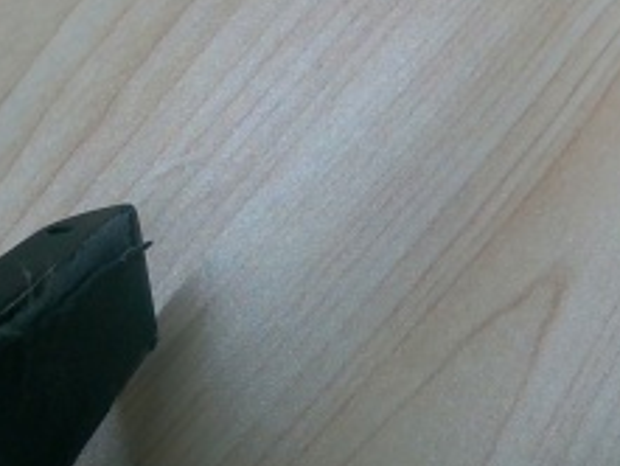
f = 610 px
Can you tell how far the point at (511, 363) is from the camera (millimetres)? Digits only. 90
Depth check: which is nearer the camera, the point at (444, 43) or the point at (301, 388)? point at (301, 388)
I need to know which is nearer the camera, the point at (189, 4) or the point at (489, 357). point at (489, 357)
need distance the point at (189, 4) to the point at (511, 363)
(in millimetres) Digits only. 94
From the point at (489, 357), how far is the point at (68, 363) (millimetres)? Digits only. 58
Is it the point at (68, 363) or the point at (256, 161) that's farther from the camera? point at (256, 161)
